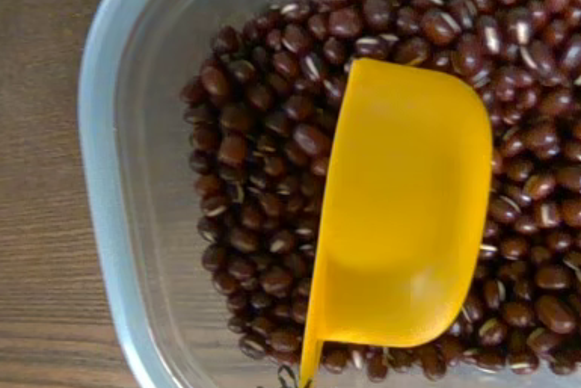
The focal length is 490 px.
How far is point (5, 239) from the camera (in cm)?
20.9
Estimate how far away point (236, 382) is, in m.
0.185
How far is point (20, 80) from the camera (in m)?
0.197
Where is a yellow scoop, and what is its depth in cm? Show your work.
Location: (409, 174)
Edges: (322, 219), (479, 244)
Size in the image = sqrt((479 - 322)**2 + (244 - 219)**2) = 159 px
True size ~ 3.3 cm
Depth = focal length * true size / size in the image = 490 * 3.3 / 159 = 10.2 cm
